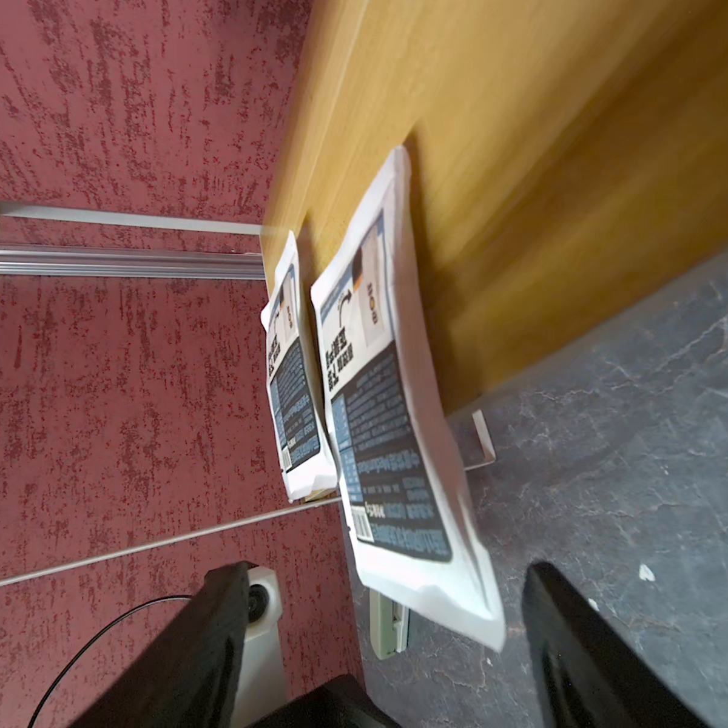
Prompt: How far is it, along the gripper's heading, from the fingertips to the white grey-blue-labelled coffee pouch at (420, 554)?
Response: 1.7 cm.

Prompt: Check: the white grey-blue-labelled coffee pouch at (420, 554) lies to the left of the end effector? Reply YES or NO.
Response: NO.

